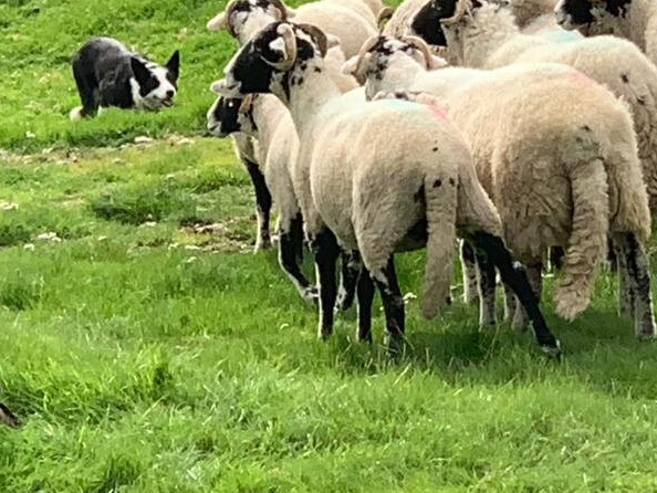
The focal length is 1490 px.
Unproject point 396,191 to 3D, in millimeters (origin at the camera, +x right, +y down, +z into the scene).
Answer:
(323, -260, 7052)

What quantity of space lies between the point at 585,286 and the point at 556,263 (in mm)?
2152

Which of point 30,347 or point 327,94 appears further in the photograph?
point 327,94

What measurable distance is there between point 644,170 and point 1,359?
385cm

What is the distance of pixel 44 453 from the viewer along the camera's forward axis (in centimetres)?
546

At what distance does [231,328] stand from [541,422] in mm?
2900

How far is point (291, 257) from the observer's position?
9486 mm

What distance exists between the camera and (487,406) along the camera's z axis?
595 cm

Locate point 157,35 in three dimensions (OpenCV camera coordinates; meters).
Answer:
(-2.31, -2.85, 20.13)

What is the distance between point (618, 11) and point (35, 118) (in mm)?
8609

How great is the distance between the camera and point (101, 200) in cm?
1264

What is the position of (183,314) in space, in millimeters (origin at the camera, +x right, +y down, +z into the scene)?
(-829, 388, 8528)

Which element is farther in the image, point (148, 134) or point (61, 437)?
point (148, 134)

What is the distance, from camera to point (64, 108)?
17.7 metres

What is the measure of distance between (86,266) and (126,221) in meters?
2.17

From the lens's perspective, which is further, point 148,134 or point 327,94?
point 148,134

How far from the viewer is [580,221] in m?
7.21

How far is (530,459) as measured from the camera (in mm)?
5418

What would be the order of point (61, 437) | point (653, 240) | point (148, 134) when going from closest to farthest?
point (61, 437) < point (653, 240) < point (148, 134)

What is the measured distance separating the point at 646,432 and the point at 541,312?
202 cm

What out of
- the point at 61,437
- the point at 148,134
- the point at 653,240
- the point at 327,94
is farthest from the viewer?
the point at 148,134

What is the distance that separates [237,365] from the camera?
676 cm

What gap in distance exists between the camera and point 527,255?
7.56m
